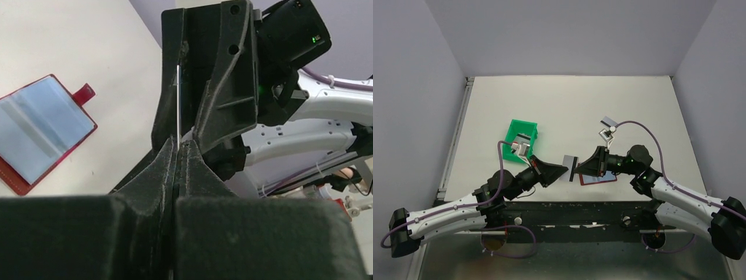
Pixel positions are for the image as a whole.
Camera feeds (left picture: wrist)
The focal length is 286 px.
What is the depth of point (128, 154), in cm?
47.0
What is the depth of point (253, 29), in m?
0.229
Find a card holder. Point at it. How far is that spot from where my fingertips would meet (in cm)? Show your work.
Where the fingertips would meet: at (184, 146), depth ~ 14.9 cm
Card holder: at (30, 133), depth ~ 34.1 cm
Forward = object depth - fingertip depth = 34.1 - 14.9 = 19.2 cm
Right of the fingertips ~ -19.3 cm
Down from the fingertips ~ 0.8 cm
Total distance = sqrt(forward**2 + right**2 + down**2) = sqrt(19.2**2 + (-19.3)**2 + 0.8**2) = 27.2 cm
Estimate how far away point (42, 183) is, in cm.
33.1
